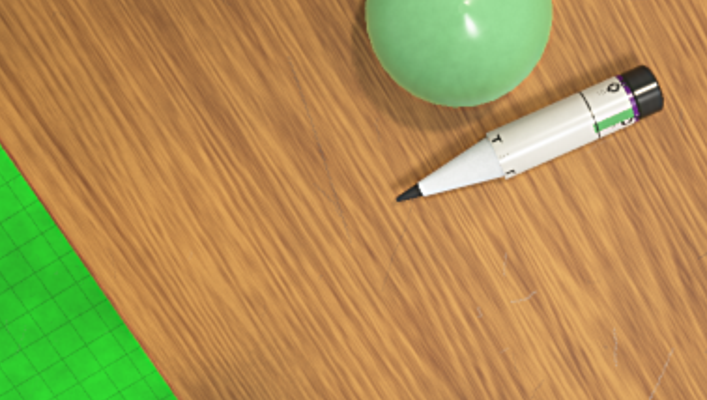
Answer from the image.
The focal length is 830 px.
(1) Kindly provide the distance between the ball located at (459, 10) and the marker located at (550, 131).
1. 28.6 cm
2. 6.3 cm
3. 3.0 cm
4. 13.4 cm
Solution: 2
(2) Quick one: depth of the surface at (696, 313)?
1. 9.7 cm
2. 5.6 cm
3. 29.0 cm
4. 16.8 cm
Solution: 3
(3) What's the straight distance from the surface at (55, 159) over to the surface at (45, 62)?
1. 1.6 cm
2. 13.6 cm
3. 3.3 cm
4. 6.7 cm
Solution: 3
(4) Camera-to-ball located at (459, 10) range?
1. 33.2 cm
2. 22.4 cm
Solution: 2
